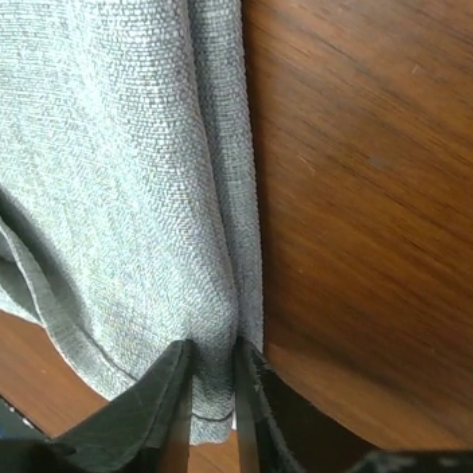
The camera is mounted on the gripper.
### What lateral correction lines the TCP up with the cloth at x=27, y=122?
Left 5.4 centimeters.

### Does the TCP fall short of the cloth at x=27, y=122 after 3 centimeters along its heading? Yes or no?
Yes.

